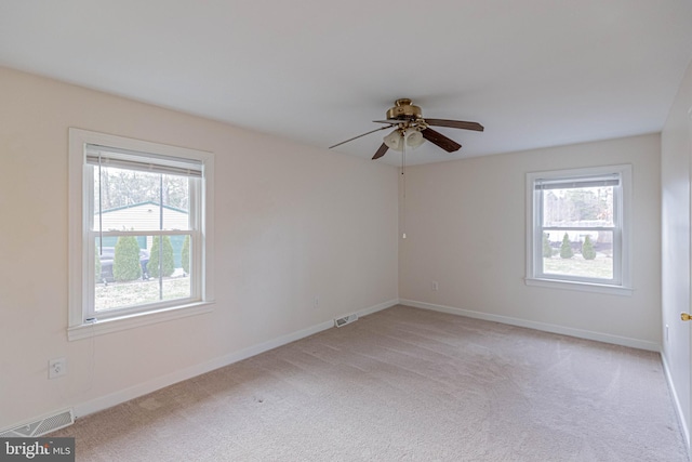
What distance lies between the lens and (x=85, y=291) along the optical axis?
8.04 feet

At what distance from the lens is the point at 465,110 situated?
2.86m

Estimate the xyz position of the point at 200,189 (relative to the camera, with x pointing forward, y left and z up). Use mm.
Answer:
(3123, 1342, 379)

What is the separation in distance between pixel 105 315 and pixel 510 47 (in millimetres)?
3262

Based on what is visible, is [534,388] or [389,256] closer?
[534,388]

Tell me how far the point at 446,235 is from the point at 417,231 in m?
0.47

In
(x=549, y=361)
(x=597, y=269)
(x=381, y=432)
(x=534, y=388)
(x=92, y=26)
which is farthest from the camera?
(x=597, y=269)

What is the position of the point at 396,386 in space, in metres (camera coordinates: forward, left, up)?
(2.83, -0.42, -1.30)

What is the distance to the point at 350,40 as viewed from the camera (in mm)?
1799

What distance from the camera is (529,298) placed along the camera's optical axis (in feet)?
14.4

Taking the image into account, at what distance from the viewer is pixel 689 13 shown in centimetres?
155

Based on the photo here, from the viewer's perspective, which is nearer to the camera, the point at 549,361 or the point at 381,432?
the point at 381,432

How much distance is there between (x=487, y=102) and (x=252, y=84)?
5.89ft

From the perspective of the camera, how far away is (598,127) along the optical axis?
3.32m

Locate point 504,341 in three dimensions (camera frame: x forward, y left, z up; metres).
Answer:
(3.88, -1.82, -1.27)

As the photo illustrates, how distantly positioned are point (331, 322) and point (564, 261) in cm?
303

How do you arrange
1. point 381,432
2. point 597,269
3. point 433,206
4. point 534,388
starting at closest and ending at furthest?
point 381,432 → point 534,388 → point 597,269 → point 433,206

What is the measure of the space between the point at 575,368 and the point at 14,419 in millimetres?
4356

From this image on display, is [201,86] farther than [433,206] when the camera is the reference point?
No

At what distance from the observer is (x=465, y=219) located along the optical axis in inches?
193

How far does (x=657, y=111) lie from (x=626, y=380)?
7.56ft

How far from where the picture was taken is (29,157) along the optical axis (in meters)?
2.18

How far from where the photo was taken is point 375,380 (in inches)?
116
